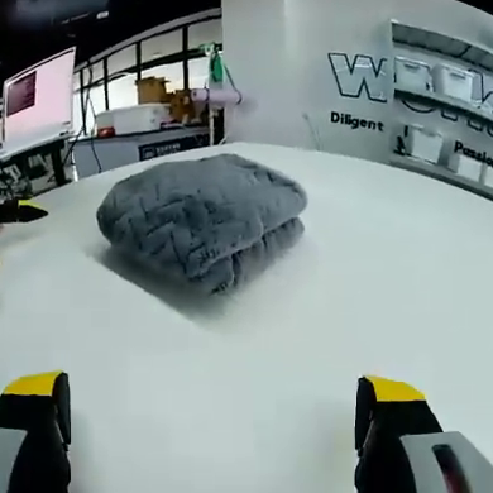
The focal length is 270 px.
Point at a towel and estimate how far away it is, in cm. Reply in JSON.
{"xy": [201, 219], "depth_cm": 19.3}
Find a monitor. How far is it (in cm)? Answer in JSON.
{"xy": [39, 92], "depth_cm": 53.5}
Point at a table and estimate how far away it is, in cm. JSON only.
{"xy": [440, 281], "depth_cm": 20.5}
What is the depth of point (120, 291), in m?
0.212
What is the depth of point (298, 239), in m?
0.285
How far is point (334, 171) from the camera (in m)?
0.622
